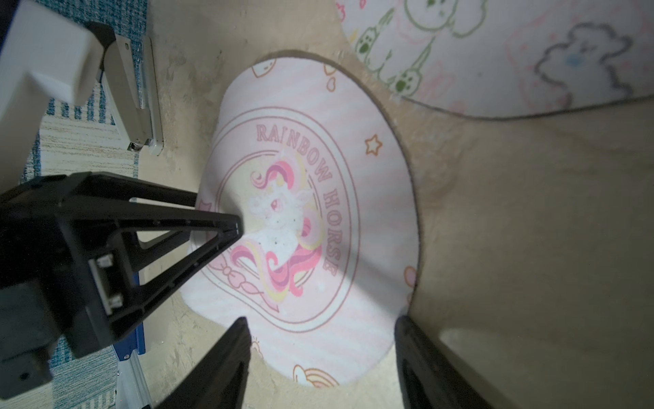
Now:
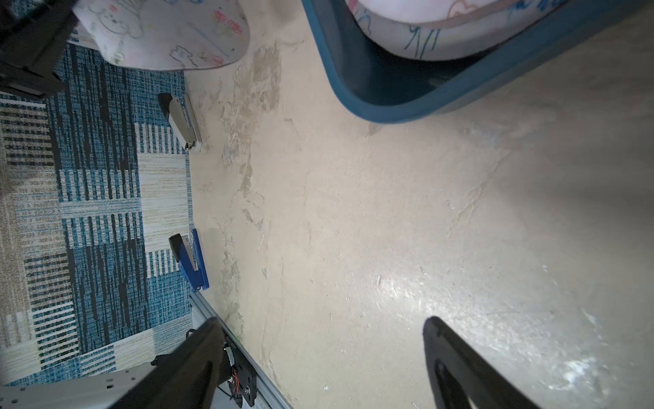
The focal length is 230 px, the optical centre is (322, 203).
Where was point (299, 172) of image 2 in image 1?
out of view
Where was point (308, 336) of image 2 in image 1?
out of view
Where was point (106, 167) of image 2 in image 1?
out of view
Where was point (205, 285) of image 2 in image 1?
[140, 349]
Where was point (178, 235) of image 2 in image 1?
hidden
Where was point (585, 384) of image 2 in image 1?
out of view
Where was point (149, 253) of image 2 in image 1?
hidden
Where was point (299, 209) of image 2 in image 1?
out of view
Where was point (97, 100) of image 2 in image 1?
out of view
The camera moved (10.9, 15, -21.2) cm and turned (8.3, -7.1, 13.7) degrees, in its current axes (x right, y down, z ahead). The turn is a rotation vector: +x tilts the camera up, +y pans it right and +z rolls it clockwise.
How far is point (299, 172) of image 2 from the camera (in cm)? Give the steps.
Same point in image 1: out of view, so can't triangulate
Depth by eye ≈ 28.4 cm
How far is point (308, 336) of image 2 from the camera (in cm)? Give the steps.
Same point in image 1: out of view, so can't triangulate
Depth by eye ≈ 30.1 cm
